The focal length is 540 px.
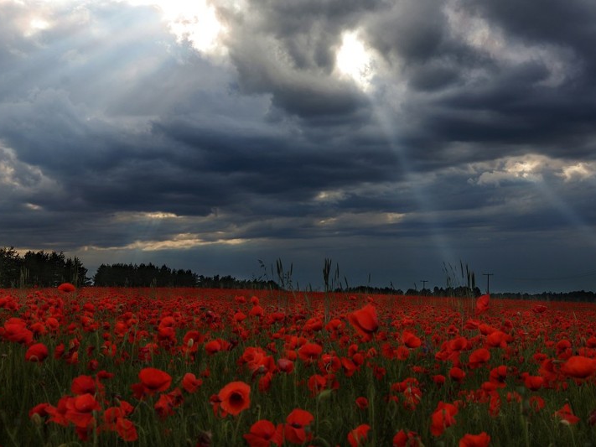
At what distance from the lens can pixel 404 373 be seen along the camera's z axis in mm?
5048

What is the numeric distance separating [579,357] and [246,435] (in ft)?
6.31

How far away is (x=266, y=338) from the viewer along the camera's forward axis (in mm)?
7127

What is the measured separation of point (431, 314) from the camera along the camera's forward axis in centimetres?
1143

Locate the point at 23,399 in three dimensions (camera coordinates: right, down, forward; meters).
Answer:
(-1.93, 1.24, 3.85)

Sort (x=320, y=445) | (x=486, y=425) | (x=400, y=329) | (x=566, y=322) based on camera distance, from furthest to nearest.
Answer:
(x=566, y=322)
(x=400, y=329)
(x=486, y=425)
(x=320, y=445)

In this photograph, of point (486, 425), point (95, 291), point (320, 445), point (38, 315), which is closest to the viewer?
point (320, 445)

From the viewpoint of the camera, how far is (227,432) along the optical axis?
311 centimetres

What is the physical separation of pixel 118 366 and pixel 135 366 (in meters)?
0.18

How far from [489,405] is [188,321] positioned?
5236 millimetres

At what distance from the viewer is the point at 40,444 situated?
10.0 ft

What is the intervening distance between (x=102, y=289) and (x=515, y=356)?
17252 mm

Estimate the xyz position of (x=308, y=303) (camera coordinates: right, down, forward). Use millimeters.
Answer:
(121, 947, 6397)

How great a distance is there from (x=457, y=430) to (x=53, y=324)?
3639 millimetres

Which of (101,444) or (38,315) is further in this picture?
(38,315)

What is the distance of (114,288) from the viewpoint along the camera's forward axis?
74.3 feet

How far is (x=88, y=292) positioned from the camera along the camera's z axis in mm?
17597

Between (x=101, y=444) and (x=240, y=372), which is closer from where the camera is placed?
(x=101, y=444)

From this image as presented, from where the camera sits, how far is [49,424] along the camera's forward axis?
3.13 metres

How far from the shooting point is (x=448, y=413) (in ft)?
8.54

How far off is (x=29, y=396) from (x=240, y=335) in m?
2.24

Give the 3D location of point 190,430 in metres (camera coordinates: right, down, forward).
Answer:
(-0.64, 1.23, 3.22)

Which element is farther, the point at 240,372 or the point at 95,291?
the point at 95,291
